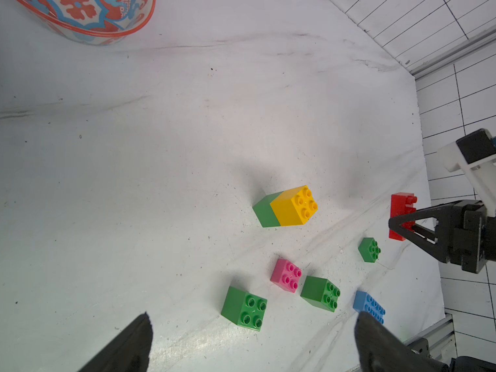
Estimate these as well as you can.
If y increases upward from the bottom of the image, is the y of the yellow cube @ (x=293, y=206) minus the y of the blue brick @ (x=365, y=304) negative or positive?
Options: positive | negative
positive
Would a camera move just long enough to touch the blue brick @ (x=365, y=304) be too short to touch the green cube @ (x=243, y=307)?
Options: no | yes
no
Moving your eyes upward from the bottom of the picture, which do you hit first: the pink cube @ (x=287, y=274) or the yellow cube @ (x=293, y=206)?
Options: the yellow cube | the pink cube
the pink cube
